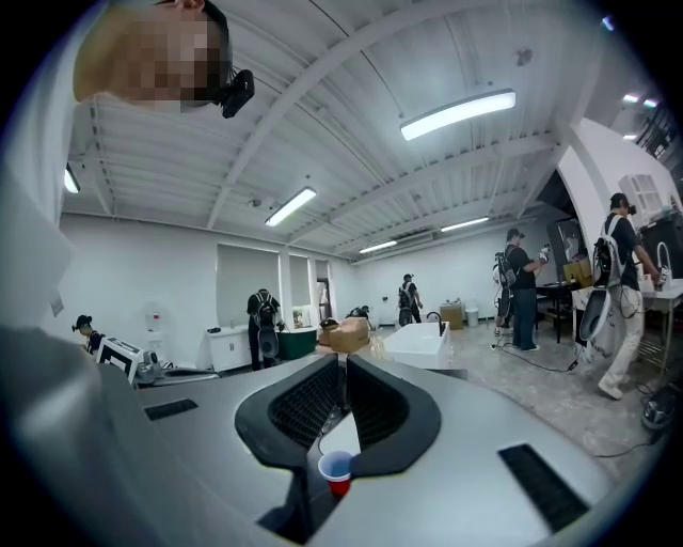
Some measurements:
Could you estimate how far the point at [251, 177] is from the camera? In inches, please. 73.4 in
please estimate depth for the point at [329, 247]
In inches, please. 195.4 in
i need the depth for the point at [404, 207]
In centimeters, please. 310.9 cm
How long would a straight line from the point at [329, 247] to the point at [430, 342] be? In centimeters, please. 399.7 cm
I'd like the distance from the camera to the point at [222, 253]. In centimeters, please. 286.6 cm
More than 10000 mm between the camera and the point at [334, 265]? No
